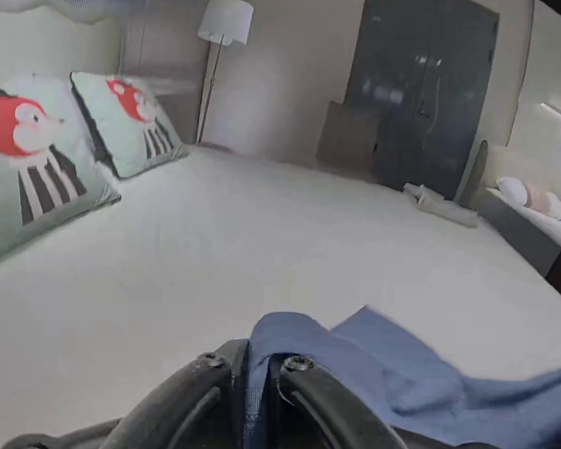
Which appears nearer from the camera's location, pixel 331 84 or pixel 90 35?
pixel 90 35

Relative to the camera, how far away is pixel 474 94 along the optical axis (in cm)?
242.9

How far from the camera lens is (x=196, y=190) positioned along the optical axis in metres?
0.854

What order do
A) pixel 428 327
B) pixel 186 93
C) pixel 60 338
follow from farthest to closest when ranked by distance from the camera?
pixel 186 93 > pixel 428 327 > pixel 60 338

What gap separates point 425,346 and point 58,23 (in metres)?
1.495

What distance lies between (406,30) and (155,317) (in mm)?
3062

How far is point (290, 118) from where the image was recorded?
2.739 metres

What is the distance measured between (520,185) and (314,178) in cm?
241.2

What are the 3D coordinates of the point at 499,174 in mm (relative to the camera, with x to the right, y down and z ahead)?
(2221, -487, 2476)

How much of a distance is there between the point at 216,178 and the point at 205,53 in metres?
2.065

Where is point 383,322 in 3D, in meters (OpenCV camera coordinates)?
(0.176, 0.168, 0.475)

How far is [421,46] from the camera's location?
91.54 inches

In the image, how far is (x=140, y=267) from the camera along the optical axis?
48.3cm

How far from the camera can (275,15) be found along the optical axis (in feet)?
7.704

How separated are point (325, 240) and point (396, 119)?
242.5cm

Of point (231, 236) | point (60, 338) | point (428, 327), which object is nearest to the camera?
point (60, 338)

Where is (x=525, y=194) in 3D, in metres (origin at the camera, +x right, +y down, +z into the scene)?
(2.319, -0.265, 2.196)

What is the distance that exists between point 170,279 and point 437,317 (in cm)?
50.9

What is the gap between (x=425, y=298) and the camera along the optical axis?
576 millimetres

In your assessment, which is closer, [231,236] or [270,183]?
[231,236]

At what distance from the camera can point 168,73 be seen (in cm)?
186.6

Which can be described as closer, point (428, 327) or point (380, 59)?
point (428, 327)

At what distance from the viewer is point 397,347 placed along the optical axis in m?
0.411
